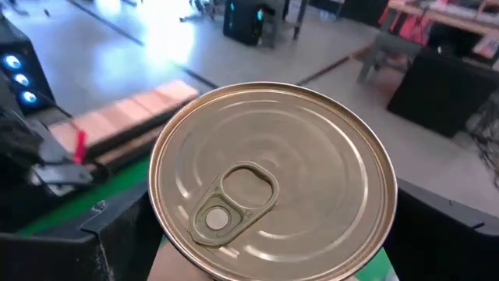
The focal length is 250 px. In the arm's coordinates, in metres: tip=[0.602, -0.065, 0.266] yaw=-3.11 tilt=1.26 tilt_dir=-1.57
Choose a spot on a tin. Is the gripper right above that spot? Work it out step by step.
Tin: at (273, 183)
Spot straight below the gripper: (273, 183)
Gap right in the picture ≈ -0.003 m
Gap up in the picture ≈ -0.014 m
Picture right, in the arm's axes = (cos(yaw), sin(yaw)) = (cos(-3.11), sin(-3.11)) = (-1.000, -0.032)
Picture up, in the arm's axes = (-sin(yaw), cos(yaw)) = (0.032, -1.000)
Move = gap right * picture right + gap up * picture up = -0.003 * (-1.000, -0.032) + (-0.014) * (0.032, -1.000) = (0.003, 0.014) m
Goal = tip + move = (0.602, -0.065) + (0.003, 0.014) = (0.605, -0.051) m
Distance to move = sqrt(0.003^2 + 0.014^2) = 0.014 m
Lined up (within 0.02 m)? 0.014 < 0.02, so yes
